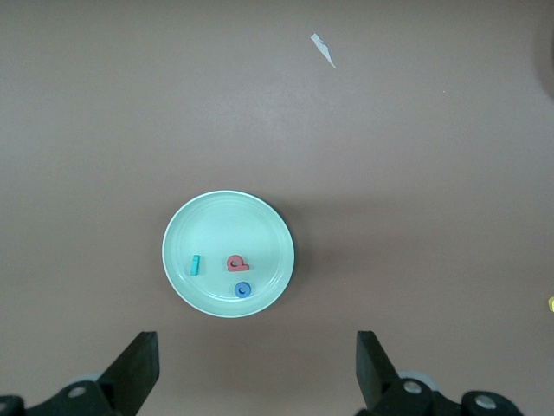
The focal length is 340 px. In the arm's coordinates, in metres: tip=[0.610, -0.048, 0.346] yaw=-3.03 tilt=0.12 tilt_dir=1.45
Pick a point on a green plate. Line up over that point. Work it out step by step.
Green plate: pixel (229, 221)
Going straight down, the gripper lands at: (279, 204)
Offset right in the image ≈ -0.076 m
Offset up in the image ≈ -0.024 m
Image right, in the arm's axes = (cos(yaw), sin(yaw)) = (cos(-3.03), sin(-3.03)) = (-0.994, -0.111)
Image up, in the arm's axes = (-sin(yaw), cos(yaw)) = (0.111, -0.994)
Move = offset right · image right + offset up · image up = -0.076 · (-0.994, -0.111) + (-0.024) · (0.111, -0.994) = (0.073, 0.032) m
New position = tip + move = (0.610, -0.048) + (0.073, 0.032) = (0.683, -0.016) m
Distance to move = √(0.073² + 0.032²) = 0.080 m
Lined up before moving (within 0.02 m)? 0.080 ≥ 0.02, so no
